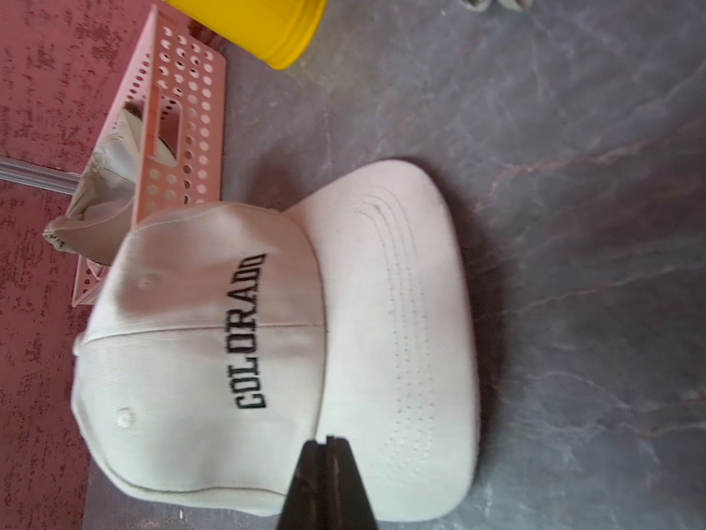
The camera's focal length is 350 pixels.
> Which way, left or right, should the robot turn its wrist to bring the pink perforated basket at x=173, y=78 to the middle of the picture?
left
> With x growing to the right, is centre_x minus the pink perforated basket at x=173, y=78's x less than zero?
no
